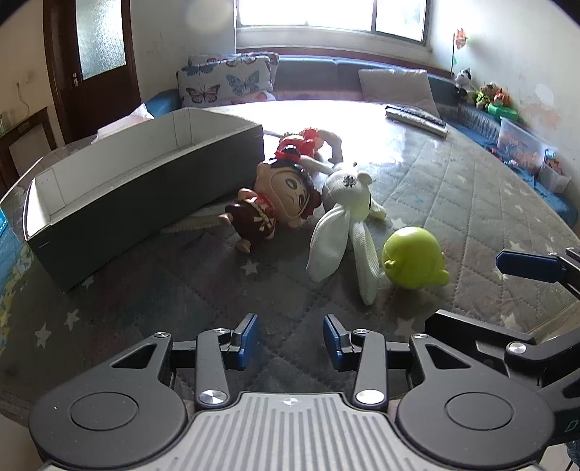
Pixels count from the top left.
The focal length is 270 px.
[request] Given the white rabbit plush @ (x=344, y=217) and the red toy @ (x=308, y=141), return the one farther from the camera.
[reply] The red toy
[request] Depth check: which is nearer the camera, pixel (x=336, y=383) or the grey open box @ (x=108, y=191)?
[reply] Pixel (x=336, y=383)
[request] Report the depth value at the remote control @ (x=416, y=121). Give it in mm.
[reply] About 506mm
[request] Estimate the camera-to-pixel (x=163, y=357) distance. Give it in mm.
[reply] About 77mm
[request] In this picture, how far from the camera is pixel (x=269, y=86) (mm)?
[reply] About 1431mm
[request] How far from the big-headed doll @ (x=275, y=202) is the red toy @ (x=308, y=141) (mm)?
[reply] About 126mm
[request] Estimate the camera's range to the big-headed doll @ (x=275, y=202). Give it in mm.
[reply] About 220mm
